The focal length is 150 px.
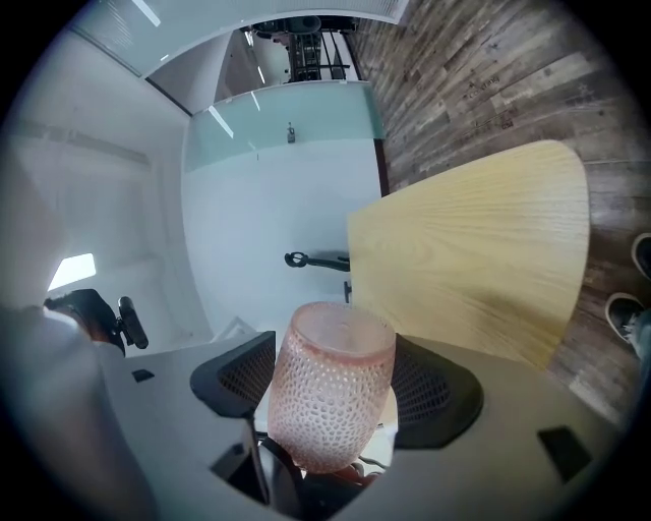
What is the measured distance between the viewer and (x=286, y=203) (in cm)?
150.5

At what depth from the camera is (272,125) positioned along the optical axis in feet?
4.251

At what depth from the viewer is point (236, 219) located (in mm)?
1514

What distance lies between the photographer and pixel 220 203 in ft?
4.811

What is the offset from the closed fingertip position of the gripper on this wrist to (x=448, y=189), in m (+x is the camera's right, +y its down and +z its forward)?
(0.120, -0.119, 0.008)

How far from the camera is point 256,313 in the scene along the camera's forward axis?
175.9 cm

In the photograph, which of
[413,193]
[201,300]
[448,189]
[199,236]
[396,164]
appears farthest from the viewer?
[201,300]

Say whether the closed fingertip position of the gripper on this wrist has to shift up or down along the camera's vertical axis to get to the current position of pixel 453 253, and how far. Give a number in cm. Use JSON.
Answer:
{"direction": "up", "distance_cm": 5.9}

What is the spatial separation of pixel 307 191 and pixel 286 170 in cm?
32.2

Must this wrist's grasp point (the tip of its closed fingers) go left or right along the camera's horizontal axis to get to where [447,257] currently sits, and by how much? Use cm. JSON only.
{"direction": "right", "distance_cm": 12.8}

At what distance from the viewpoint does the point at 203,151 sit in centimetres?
130.6

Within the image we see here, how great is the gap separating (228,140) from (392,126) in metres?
1.756

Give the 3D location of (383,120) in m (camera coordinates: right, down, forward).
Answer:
(0.620, -1.502, 1.266)

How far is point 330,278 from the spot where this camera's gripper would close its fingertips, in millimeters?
1584

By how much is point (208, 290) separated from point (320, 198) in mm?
1790

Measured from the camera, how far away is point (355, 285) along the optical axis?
56.7 cm

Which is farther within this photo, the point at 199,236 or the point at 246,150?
the point at 199,236

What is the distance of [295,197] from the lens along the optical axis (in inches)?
59.00

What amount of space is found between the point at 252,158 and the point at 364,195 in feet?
4.147

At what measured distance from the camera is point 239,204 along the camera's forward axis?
1.482 m

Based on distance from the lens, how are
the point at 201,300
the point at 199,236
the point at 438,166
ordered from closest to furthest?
the point at 438,166, the point at 199,236, the point at 201,300

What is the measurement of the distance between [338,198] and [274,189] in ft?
2.200

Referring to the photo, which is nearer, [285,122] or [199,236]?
[285,122]

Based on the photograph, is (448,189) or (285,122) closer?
(448,189)

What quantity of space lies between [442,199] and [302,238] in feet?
4.967

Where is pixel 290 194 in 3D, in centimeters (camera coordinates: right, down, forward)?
(-36.8, -66.8, 148.9)

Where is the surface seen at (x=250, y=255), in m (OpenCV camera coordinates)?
(-0.833, -0.045, 1.600)
